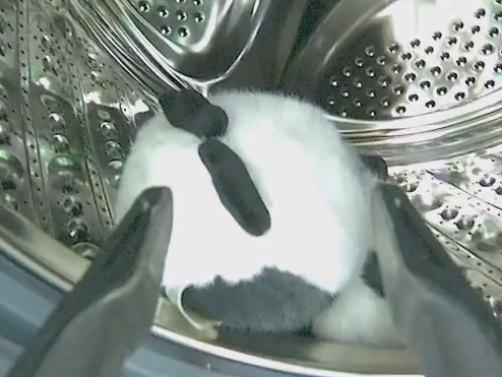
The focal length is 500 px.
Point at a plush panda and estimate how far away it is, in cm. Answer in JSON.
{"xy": [268, 269], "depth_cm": 22.5}
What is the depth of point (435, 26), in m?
0.427
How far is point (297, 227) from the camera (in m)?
0.230
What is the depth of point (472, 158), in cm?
45.2
